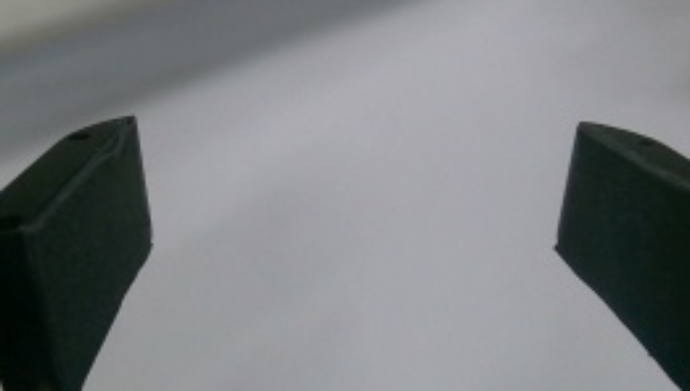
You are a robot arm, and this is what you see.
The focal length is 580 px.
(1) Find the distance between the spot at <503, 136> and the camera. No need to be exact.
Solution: Close to 28 cm.
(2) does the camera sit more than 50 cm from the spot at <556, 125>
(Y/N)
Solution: N.
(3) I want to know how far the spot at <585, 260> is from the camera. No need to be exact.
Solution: The spot at <585, 260> sits about 10 cm away.
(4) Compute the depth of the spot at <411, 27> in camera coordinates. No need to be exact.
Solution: Around 30 cm.
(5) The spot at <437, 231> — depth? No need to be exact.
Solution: The camera is 24 cm from the spot at <437, 231>.
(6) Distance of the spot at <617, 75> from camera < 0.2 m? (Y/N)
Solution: N.
